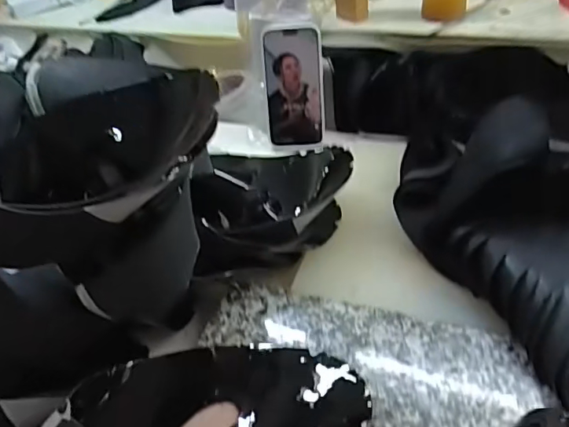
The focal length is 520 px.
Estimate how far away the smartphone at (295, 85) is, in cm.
71.1
